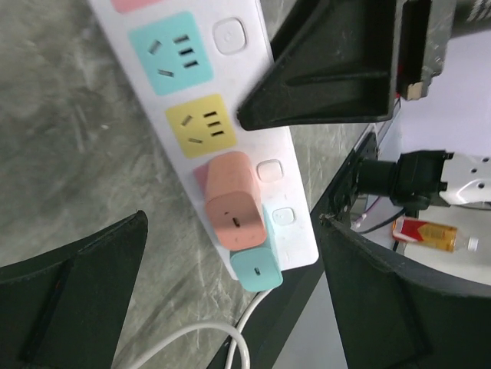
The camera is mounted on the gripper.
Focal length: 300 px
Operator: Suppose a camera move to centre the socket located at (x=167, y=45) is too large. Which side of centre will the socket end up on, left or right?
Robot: right
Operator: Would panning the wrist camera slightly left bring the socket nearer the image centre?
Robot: yes
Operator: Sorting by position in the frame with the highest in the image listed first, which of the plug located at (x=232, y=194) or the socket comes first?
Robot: the socket
